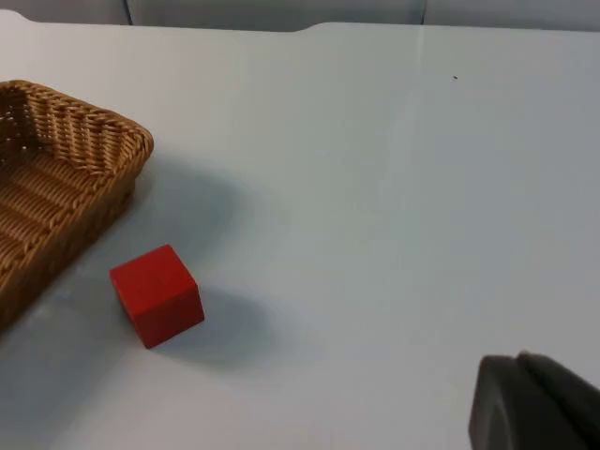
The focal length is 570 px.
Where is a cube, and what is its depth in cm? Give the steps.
Location: (157, 295)
Edge pixels: (139, 256), (178, 334)
Span in pixels = √((178 - 139)² + (334 - 256)²) = 87 px
True span ≈ 6.8 cm
Depth = focal length · true span / span in pixels = 570 · 6.8 / 87 = 44.6 cm
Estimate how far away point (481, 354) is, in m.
0.44
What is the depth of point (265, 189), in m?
0.56
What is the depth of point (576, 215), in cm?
52.9
